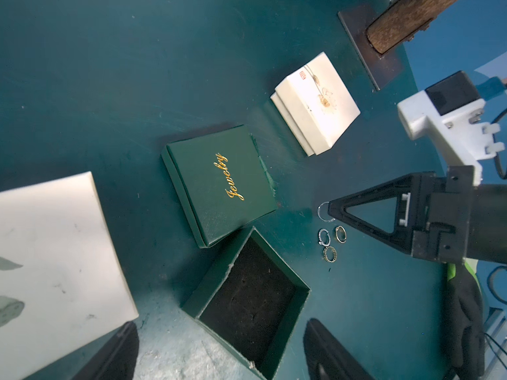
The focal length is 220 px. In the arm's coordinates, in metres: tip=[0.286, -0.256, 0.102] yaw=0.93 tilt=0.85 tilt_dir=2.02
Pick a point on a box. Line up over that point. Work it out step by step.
Box: at (247, 302)
Going straight down, the gripper lands at: (169, 290)
Offset right in the image ≈ 0.059 m
Offset up in the image ≈ -0.011 m
Image right, in the arm's axes = (cos(yaw), sin(yaw)) = (cos(0.93), sin(0.93)) = (0.598, 0.802)
Image up, in the arm's axes = (-sin(yaw), cos(yaw)) = (-0.802, 0.598)
Move = offset right × image right + offset up × image up = 0.059 × (0.598, 0.802) + (-0.011) × (-0.802, 0.598) = (0.044, 0.041) m
Goal = tip + move = (0.286, -0.256) + (0.044, 0.041) = (0.330, -0.215) m
Length of the move = √(0.044² + 0.041²) = 0.060 m
Lined up to begin with (within 0.02 m)? 0.060 ≥ 0.02, so no
